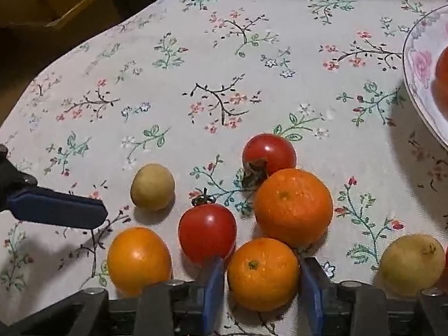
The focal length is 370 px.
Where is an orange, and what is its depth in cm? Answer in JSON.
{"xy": [263, 268], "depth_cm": 13.9}
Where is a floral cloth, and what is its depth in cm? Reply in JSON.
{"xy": [294, 55], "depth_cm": 25.8}
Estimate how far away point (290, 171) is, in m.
0.169
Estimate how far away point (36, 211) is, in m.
0.154
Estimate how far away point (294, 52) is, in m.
0.259
